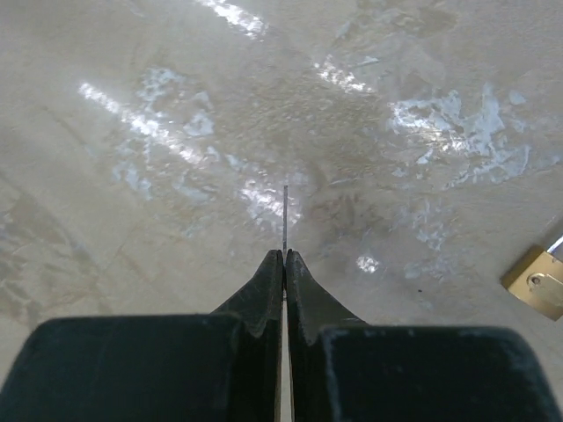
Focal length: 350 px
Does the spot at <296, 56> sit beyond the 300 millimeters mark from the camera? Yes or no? No
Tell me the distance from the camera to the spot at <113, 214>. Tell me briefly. About 212 millimeters.
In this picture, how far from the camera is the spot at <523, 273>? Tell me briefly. About 167 millimeters from the camera.
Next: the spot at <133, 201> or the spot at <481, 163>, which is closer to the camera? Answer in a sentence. That would be the spot at <481, 163>.
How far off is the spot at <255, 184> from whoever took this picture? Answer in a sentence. I'd say 190 millimeters.
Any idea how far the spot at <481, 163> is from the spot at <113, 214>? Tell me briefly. Roughly 207 millimeters.
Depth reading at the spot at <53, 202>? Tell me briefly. Roughly 217 millimeters from the viewpoint.
